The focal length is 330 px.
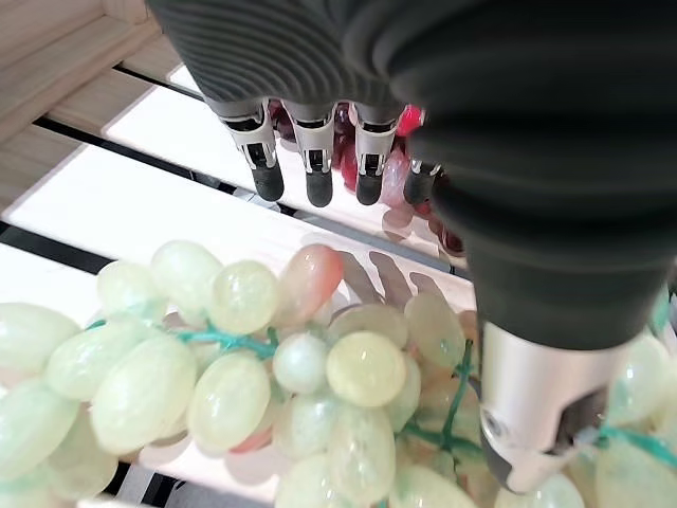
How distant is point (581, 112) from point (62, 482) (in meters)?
0.134

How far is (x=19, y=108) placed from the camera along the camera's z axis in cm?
16.8

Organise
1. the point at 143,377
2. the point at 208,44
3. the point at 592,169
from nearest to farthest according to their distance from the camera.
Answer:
the point at 592,169
the point at 208,44
the point at 143,377

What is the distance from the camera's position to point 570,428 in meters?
0.063

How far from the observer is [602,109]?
3.9 centimetres

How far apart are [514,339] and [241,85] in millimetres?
79

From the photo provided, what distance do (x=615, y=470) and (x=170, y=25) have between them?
0.154 meters

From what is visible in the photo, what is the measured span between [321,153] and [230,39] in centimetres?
8.6

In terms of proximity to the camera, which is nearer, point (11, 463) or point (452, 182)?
point (452, 182)

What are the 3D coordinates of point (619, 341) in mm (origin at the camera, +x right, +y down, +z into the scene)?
(45, 11, 54)

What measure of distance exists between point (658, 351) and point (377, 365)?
0.088 meters

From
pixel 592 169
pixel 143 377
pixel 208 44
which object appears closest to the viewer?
pixel 592 169

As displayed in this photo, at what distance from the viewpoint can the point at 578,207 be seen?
4.5 cm

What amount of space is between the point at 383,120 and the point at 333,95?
0.202ft

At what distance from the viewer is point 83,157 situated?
0.166m

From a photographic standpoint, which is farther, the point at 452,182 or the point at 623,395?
the point at 623,395

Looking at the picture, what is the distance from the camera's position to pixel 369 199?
0.622ft

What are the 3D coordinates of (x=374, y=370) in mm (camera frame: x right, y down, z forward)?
(8, 28, 93)

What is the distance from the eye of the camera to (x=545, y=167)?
0.141ft

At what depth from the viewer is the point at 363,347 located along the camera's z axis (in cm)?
9.7

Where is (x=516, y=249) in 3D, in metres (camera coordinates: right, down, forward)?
(0.025, -0.003, 0.049)

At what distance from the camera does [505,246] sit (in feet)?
0.164
